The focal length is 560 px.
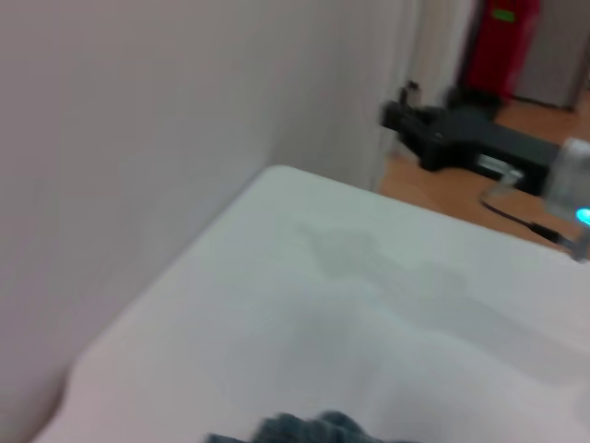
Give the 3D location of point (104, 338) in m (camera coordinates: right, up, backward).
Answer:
(-0.158, -0.099, -0.487)

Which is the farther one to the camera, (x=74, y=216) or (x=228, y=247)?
(x=228, y=247)

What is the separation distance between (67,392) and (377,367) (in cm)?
25.2

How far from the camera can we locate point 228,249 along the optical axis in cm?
59.4

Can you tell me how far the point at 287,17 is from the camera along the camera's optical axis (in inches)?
25.84

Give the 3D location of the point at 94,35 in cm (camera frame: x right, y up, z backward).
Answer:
(-12.9, 12.5, -37.7)

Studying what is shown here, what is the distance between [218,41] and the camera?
52.8 centimetres

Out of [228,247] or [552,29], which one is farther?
[552,29]

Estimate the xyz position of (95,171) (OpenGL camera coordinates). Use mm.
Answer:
(-144, 39, -420)

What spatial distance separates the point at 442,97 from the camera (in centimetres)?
217.1

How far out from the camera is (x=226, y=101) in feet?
1.900

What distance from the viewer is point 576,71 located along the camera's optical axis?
2570mm

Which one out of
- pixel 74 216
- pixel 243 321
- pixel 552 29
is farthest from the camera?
pixel 552 29

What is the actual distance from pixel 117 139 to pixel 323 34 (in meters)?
0.446

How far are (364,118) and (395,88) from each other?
26.7cm

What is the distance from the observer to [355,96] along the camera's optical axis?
1.061 metres

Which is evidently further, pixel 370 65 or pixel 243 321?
pixel 370 65

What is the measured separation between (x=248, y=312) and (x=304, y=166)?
422 mm

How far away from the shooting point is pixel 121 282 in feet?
1.645

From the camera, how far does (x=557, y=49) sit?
2.529m

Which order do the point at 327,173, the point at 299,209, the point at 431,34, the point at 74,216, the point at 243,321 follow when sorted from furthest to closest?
the point at 431,34 > the point at 327,173 > the point at 299,209 > the point at 243,321 > the point at 74,216

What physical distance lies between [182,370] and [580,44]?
8.606 feet

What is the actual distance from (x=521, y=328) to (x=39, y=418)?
43.0 centimetres
